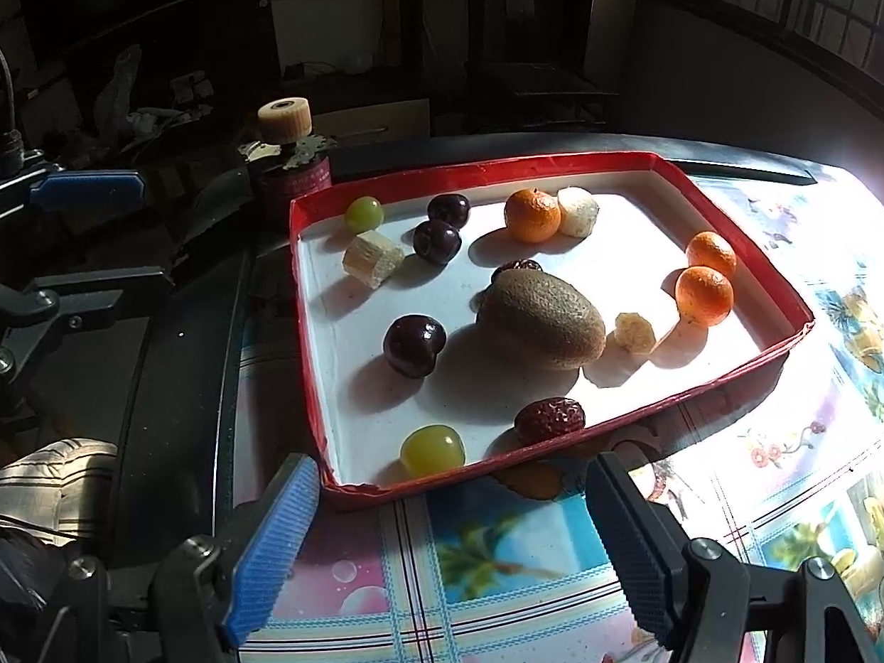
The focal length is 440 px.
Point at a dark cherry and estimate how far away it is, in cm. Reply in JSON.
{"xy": [414, 345], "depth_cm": 19.5}
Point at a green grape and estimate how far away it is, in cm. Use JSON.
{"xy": [431, 450], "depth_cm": 16.7}
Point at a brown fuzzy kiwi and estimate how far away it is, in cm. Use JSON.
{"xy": [543, 320], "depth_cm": 18.7}
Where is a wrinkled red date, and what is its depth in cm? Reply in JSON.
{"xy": [548, 416], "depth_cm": 17.7}
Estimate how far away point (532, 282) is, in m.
0.196
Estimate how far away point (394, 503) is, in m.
0.175
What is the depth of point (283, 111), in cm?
22.0
